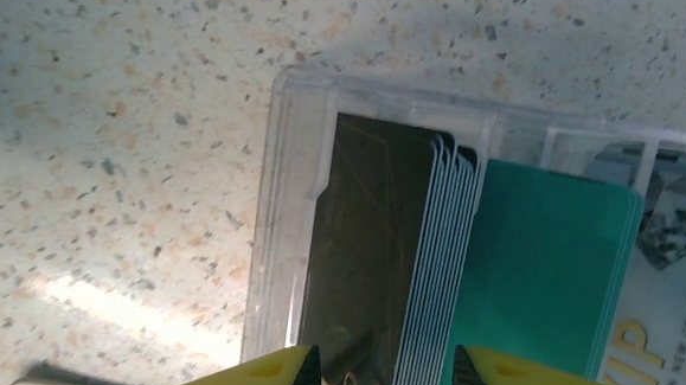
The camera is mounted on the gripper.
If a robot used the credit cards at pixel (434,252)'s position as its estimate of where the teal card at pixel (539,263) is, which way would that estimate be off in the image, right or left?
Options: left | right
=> left
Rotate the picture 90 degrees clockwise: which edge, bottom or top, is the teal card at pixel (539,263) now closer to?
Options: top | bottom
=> bottom
